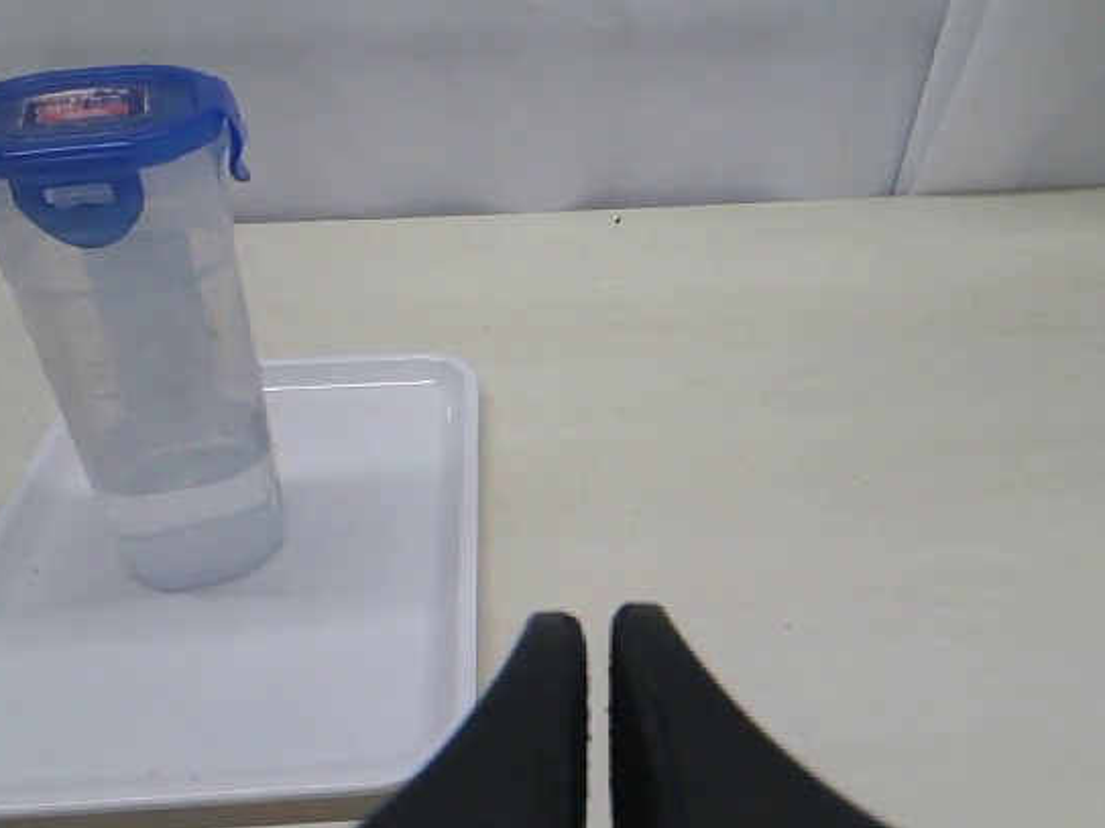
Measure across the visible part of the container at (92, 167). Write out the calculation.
True span: about 18.3 cm
Edges: (49, 73), (282, 536)
Span in the image = sqrt((282 - 49)^2 + (536 - 73)^2) = 518 px
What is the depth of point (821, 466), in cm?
45.1
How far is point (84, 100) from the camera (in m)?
0.308
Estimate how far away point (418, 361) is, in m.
0.508
